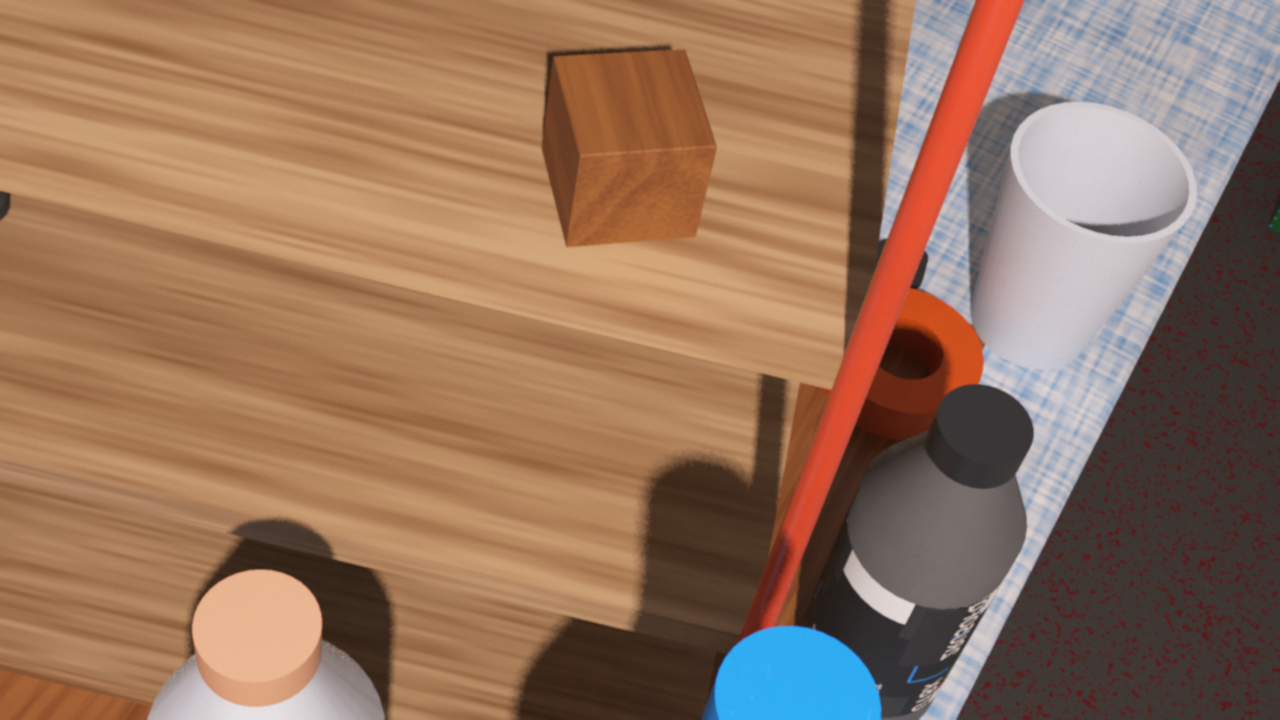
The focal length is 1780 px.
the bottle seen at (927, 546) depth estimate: 55.7 cm.
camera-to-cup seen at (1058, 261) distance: 69.9 cm.
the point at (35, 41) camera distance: 42.5 cm.
